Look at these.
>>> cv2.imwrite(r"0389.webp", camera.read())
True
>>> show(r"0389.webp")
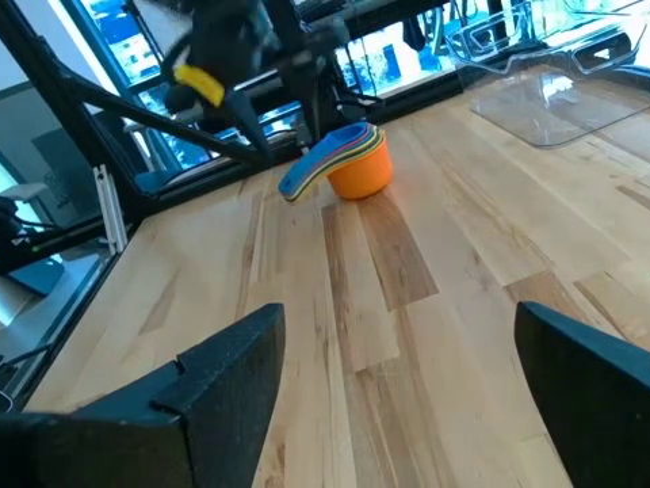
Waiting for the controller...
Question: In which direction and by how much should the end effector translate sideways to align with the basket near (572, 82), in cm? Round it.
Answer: Right: 21 cm.

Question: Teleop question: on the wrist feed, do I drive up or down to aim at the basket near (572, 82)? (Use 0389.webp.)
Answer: Up.

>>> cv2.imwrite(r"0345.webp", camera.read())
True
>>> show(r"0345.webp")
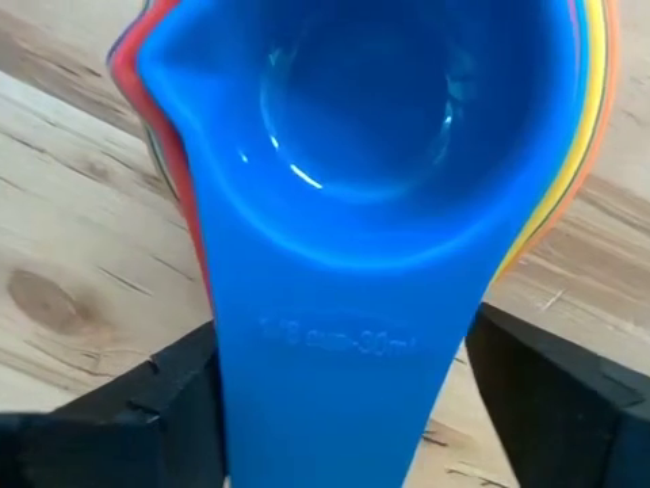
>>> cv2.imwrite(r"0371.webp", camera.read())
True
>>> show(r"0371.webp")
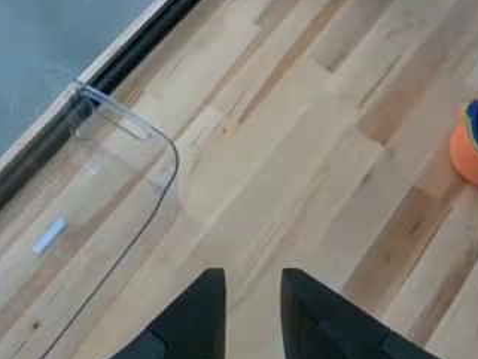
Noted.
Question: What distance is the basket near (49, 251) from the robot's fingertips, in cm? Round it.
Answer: Approx. 41 cm.

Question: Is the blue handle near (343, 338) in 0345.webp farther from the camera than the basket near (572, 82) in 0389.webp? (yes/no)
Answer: No.

